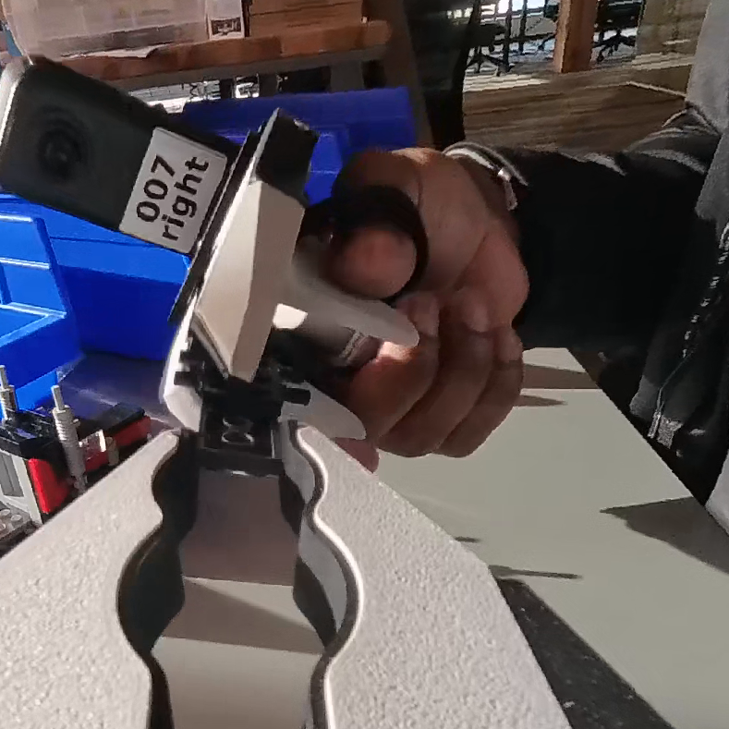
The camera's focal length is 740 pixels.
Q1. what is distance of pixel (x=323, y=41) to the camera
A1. 164.9 cm

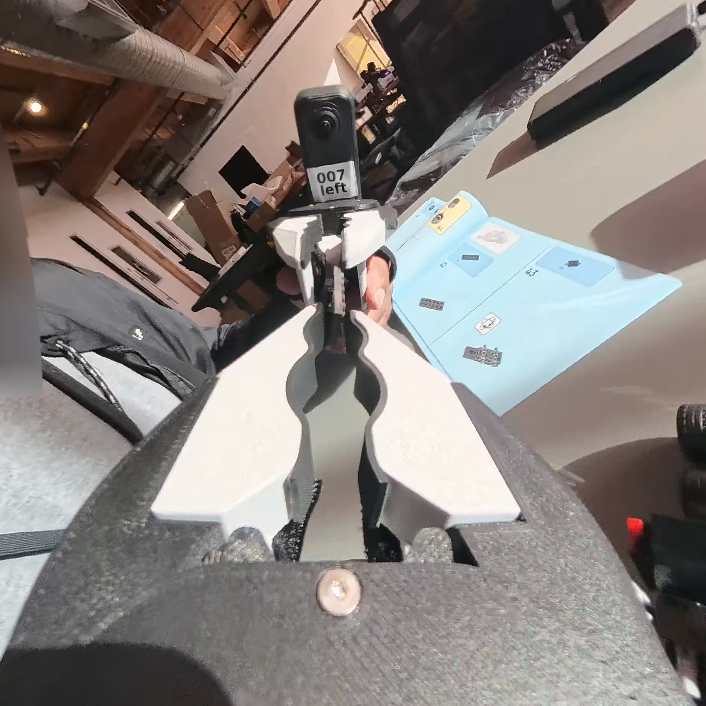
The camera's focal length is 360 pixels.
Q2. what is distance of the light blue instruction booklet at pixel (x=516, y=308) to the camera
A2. 25.3 cm

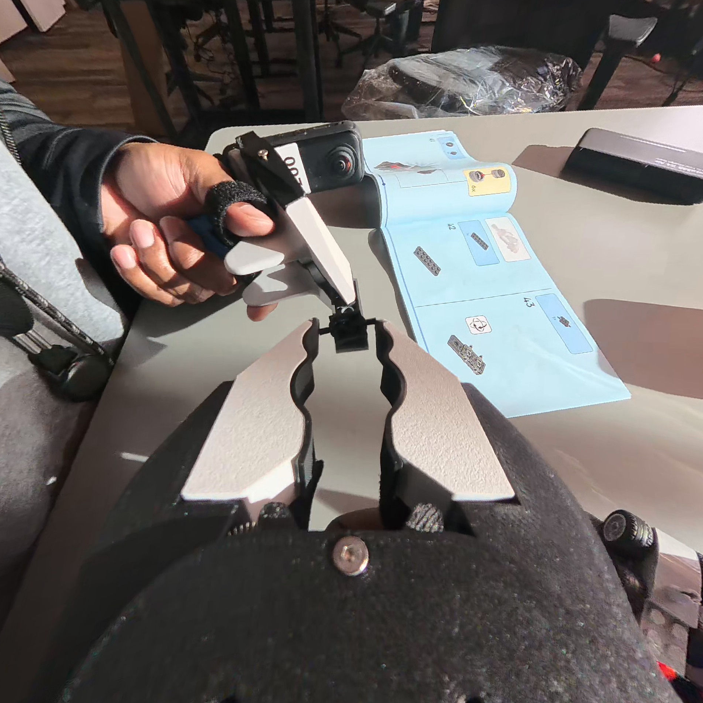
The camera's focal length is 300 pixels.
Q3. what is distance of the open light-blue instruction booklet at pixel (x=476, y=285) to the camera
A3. 24.6 cm

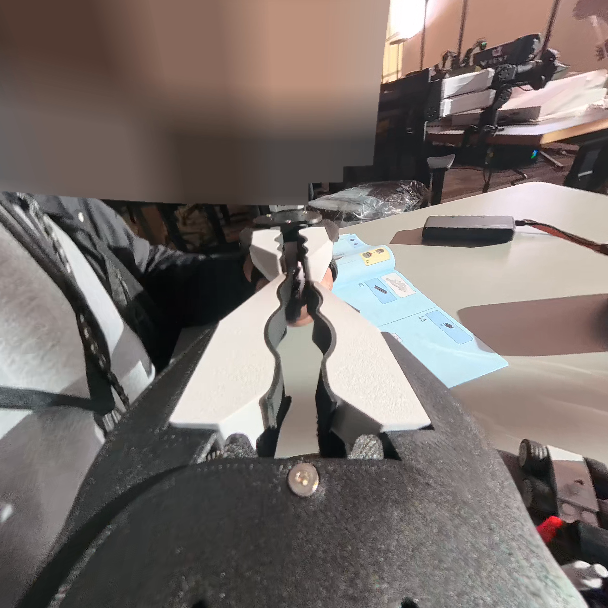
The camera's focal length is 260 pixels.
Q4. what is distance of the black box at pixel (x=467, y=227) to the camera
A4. 41.2 cm

